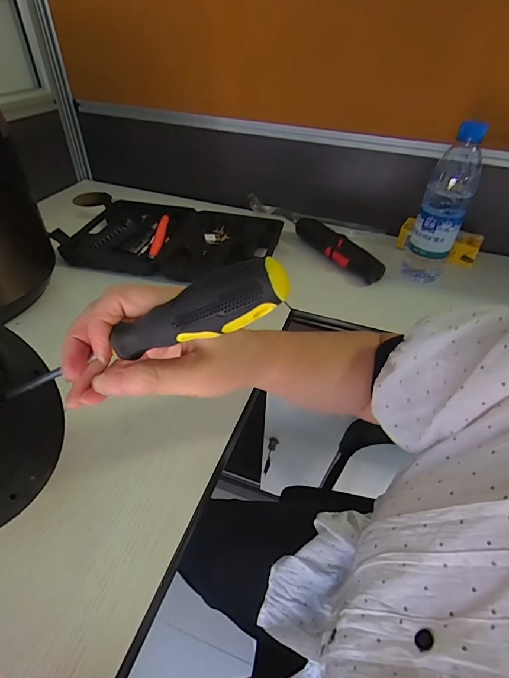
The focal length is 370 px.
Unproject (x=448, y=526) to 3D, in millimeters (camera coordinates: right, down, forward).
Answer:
(119, 115, 230)

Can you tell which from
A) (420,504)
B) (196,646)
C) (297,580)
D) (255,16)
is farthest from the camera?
(196,646)

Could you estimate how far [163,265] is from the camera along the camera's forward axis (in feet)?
1.906

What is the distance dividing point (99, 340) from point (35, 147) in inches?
31.86

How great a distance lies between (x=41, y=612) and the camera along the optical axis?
0.270 metres

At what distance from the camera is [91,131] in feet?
2.639

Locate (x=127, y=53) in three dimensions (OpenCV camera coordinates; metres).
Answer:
(-0.263, -0.592, 0.774)

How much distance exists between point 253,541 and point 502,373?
1.383 ft

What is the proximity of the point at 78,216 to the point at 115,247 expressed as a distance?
0.657 ft

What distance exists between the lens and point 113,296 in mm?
206

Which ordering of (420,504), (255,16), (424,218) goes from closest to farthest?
1. (420,504)
2. (424,218)
3. (255,16)

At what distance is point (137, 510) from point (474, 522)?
0.260 meters

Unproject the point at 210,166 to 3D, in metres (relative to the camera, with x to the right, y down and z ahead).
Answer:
(-0.087, -0.347, 0.751)

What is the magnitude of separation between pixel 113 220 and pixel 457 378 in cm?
65.6

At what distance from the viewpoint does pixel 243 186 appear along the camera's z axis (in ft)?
2.474

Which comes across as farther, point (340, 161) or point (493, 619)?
point (340, 161)

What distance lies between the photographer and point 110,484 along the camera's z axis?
0.348m

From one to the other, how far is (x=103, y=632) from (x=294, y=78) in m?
0.908

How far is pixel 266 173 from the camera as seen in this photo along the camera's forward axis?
722 millimetres

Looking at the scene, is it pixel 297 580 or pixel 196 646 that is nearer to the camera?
pixel 297 580

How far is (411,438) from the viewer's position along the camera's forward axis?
1.001 feet

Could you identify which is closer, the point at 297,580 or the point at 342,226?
the point at 297,580

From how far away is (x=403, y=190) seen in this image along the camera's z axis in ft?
2.203
